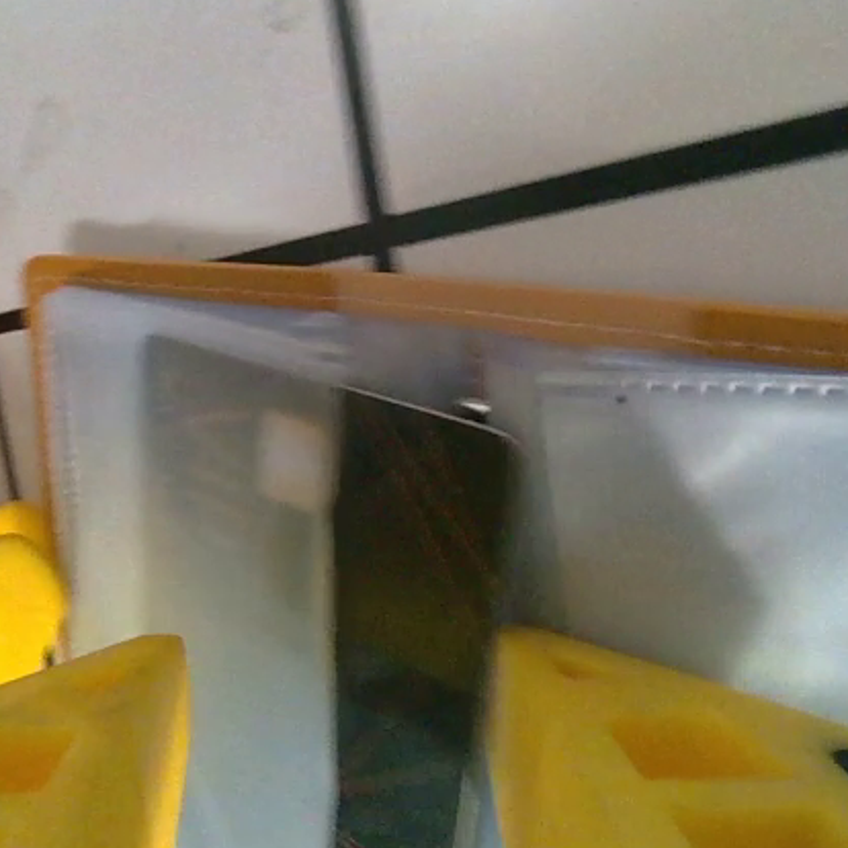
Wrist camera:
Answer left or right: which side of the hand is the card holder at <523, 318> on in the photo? right
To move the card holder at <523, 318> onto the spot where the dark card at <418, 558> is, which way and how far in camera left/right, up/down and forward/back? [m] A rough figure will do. left 0.01 m; down 0.03 m; forward 0.01 m
